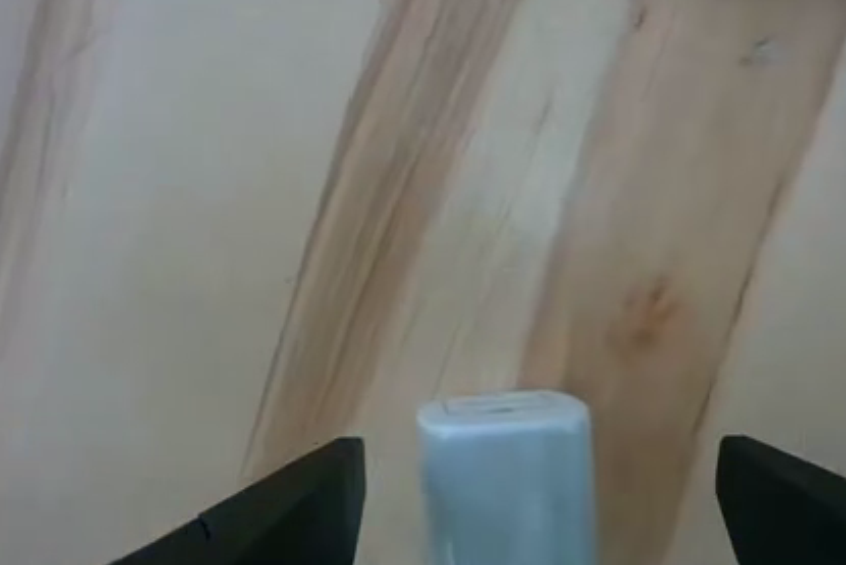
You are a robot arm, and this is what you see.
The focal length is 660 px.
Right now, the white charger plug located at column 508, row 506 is 0.5 inches from the gripper tips.
